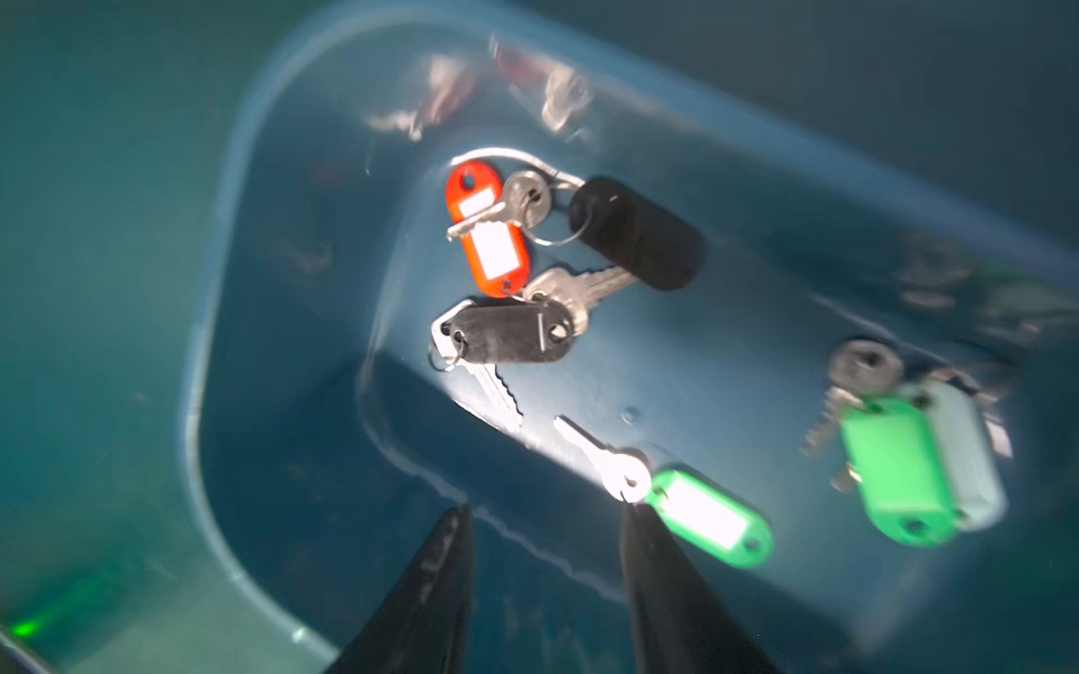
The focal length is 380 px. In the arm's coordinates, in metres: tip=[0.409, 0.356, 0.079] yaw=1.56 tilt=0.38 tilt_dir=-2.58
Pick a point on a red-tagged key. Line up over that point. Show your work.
Red-tagged key: at (496, 251)
Spot straight below the gripper: (582, 439)
Error right in the picture ≈ -0.032 m
Error up in the picture ≈ 0.069 m
Picture right, in the arm's axes = (cos(yaw), sin(yaw)) = (cos(1.56), sin(1.56)) = (0.011, 1.000)
Picture up, in the arm's axes = (-sin(yaw), cos(yaw)) = (-1.000, 0.011)
Move = error right · picture right + error up · picture up = -0.032 · (0.011, 1.000) + 0.069 · (-1.000, 0.011) = (-0.069, -0.031) m
Goal = tip + move = (0.409, 0.356) + (-0.069, -0.031) = (0.340, 0.325) m
Length of the move = √((-0.069)² + (-0.031)²) = 0.076 m
Already lined up (within 0.02 m)? 0.076 ≥ 0.02, so no
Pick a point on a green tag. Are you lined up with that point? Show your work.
Green tag: at (889, 438)
Spot straight below the gripper: (582, 439)
Error right in the picture ≈ 0.100 m
Error up in the picture ≈ 0.013 m
Picture right, in the arm's axes = (cos(yaw), sin(yaw)) = (cos(1.56), sin(1.56)) = (0.011, 1.000)
Picture up, in the arm's axes = (-sin(yaw), cos(yaw)) = (-1.000, 0.011)
Move = error right · picture right + error up · picture up = 0.100 · (0.011, 1.000) + 0.013 · (-1.000, 0.011) = (-0.012, 0.100) m
Goal = tip + move = (0.409, 0.356) + (-0.012, 0.100) = (0.397, 0.456) m
Length of the move = √((-0.012)² + 0.100²) = 0.101 m
Lined up (within 0.02 m)? 0.101 ≥ 0.02, so no
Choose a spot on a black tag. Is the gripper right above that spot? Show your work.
Black tag: at (635, 232)
Spot straight below the gripper: (582, 439)
Error right in the picture ≈ 0.017 m
Error up in the picture ≈ 0.074 m
Picture right, in the arm's axes = (cos(yaw), sin(yaw)) = (cos(1.56), sin(1.56)) = (0.011, 1.000)
Picture up, in the arm's axes = (-sin(yaw), cos(yaw)) = (-1.000, 0.011)
Move = error right · picture right + error up · picture up = 0.017 · (0.011, 1.000) + 0.074 · (-1.000, 0.011) = (-0.074, 0.018) m
Goal = tip + move = (0.409, 0.356) + (-0.074, 0.018) = (0.335, 0.374) m
Length of the move = √((-0.074)² + 0.018²) = 0.076 m
Lined up (within 0.02 m)? 0.076 ≥ 0.02, so no
